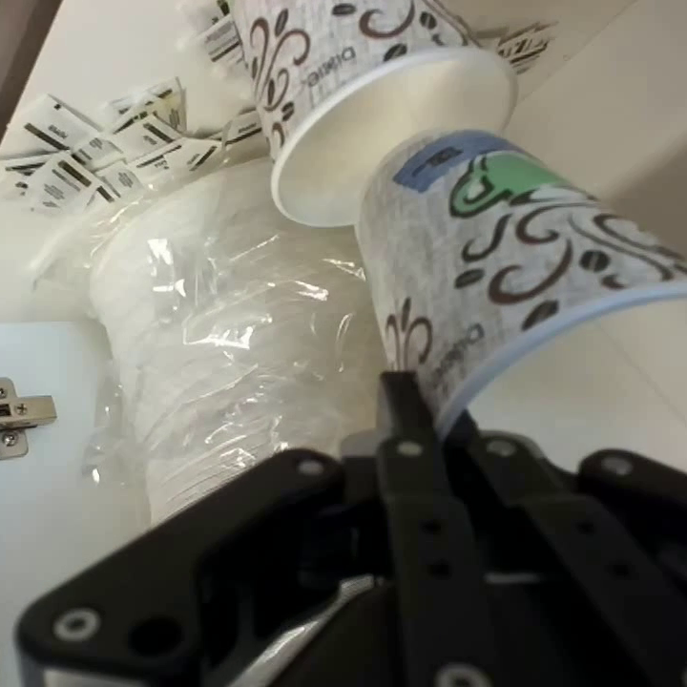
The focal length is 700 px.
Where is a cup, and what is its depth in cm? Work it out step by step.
Position in the image: (371, 70)
Endpoints: (261, 119), (508, 63)
Span in the image = sqrt((508 - 261)**2 + (119 - 63)**2) = 253 px
Physical span ~ 7.9 cm
Depth = focal length * physical span / span in the image = 700 * 7.9 / 253 = 21.9 cm
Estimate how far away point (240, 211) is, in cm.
37.1
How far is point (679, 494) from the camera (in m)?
0.112
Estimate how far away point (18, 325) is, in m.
0.487
